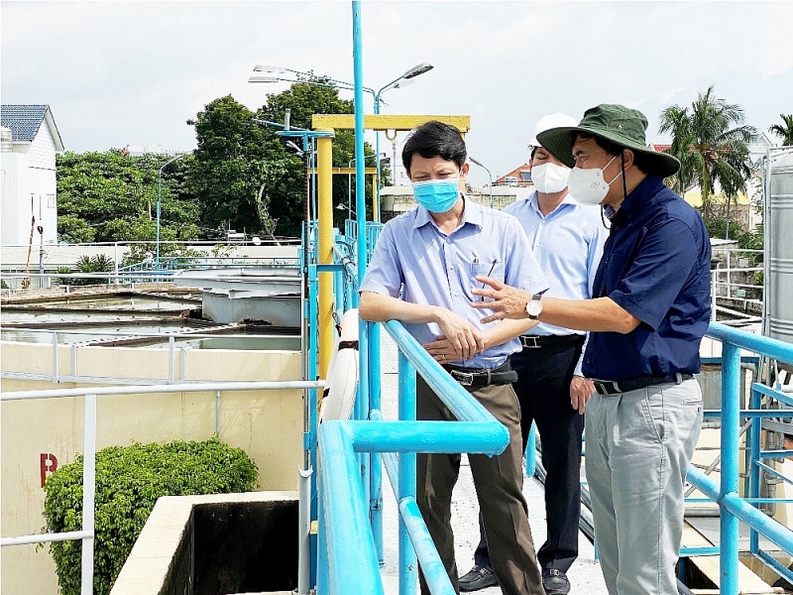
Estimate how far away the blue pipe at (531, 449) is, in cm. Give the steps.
Edge pixels: (533, 421), (531, 477)
True size ≈ 32.3 cm
Size in pixels = √((533 − 531)² + (477 − 421)²) = 56 px
Focal length ≈ 920 px
Depth = focal length × true size / size in pixels = 920 × 32.3 / 56 = 530.6 cm
